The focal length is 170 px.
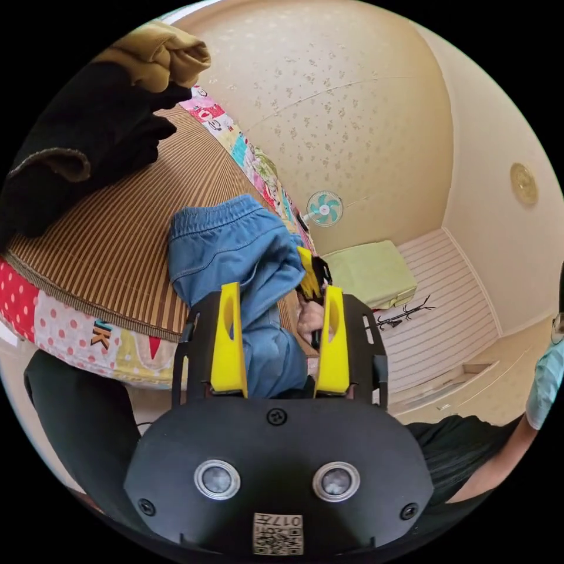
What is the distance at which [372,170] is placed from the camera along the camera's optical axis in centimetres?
137.6

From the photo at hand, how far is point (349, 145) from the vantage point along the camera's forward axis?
118.2cm

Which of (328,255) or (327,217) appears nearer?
(327,217)

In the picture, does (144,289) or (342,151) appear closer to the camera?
(144,289)

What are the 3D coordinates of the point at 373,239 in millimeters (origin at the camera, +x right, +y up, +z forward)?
(1285, 689, 2175)

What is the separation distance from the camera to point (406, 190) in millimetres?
1547

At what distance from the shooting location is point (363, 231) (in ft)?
6.683

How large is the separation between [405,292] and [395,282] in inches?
7.62

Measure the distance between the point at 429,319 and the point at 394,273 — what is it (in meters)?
0.851

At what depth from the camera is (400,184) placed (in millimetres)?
1490

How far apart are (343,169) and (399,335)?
84.81 inches

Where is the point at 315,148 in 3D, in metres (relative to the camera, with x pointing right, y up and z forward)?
(0.276, 1.278, 1.203)

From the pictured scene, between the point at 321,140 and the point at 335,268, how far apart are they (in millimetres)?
1570

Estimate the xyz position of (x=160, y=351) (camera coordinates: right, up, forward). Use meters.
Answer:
(-0.192, -0.098, 0.201)

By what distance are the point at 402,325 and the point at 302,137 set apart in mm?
2486

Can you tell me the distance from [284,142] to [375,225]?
1.556m

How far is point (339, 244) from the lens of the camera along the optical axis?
217.2 centimetres

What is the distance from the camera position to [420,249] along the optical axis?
83.27 inches

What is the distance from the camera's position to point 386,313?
2028 millimetres

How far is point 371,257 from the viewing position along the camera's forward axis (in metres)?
2.091

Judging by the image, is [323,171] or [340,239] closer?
[323,171]

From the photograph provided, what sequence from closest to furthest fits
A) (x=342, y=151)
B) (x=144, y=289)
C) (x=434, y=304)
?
(x=144, y=289), (x=342, y=151), (x=434, y=304)

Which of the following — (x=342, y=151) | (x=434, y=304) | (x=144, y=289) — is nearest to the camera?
(x=144, y=289)
